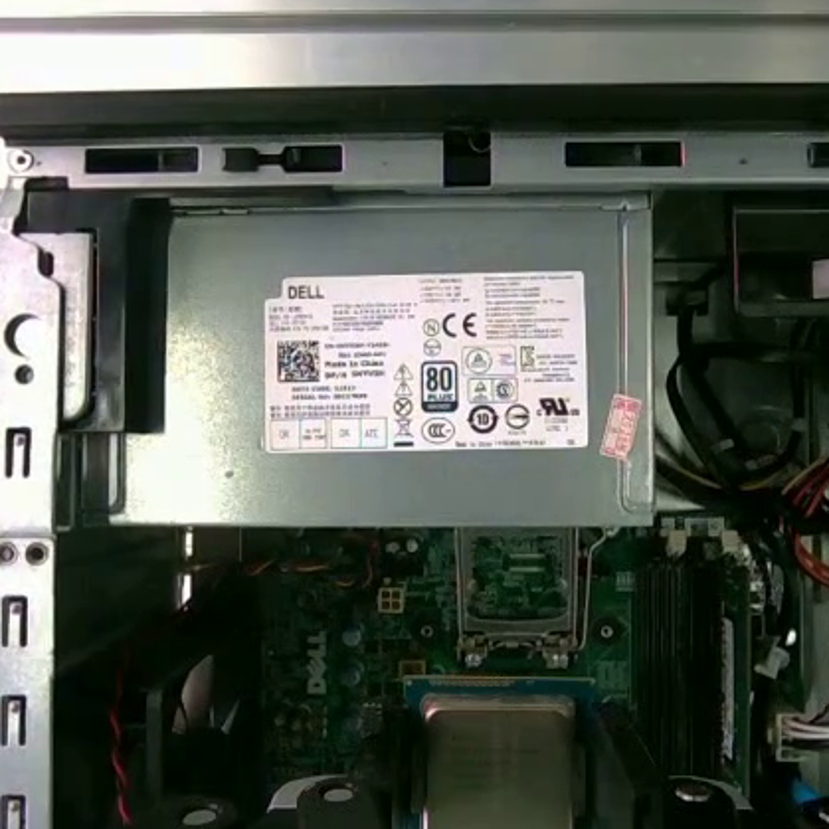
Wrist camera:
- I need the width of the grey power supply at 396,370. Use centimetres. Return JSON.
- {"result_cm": 7.8}
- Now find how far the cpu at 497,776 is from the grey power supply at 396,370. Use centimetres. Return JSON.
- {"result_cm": 9.3}
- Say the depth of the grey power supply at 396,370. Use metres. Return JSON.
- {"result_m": 0.190}
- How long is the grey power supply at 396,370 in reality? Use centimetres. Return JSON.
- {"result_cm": 11.7}
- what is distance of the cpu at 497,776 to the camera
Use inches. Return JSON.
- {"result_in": 5.9}
